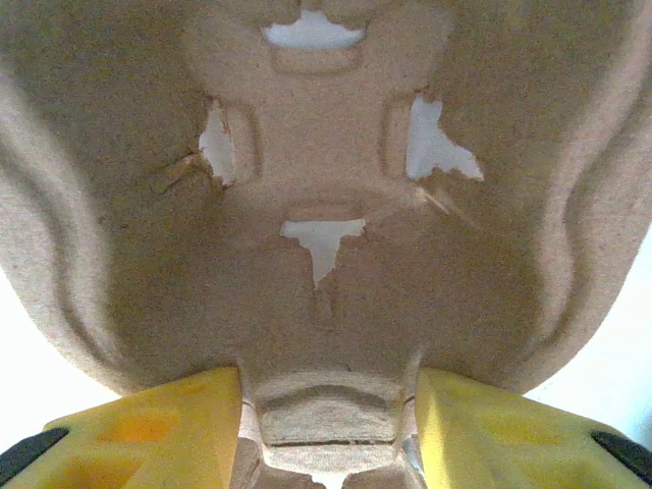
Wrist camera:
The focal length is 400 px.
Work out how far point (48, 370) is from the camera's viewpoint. about 14.2 centimeters
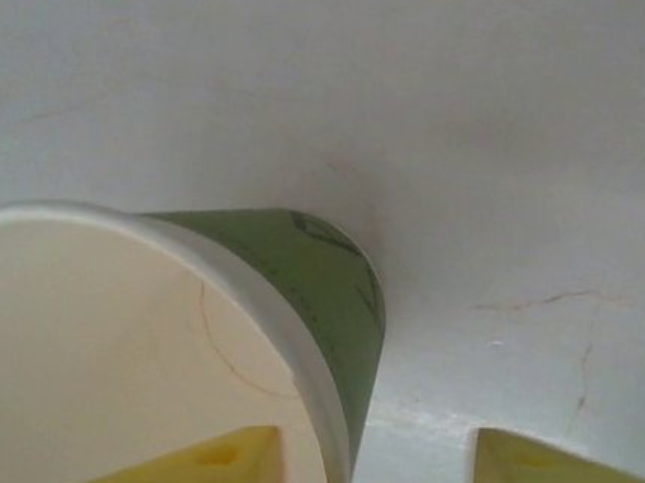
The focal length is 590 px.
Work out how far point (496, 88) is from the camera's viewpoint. about 16.9 centimeters
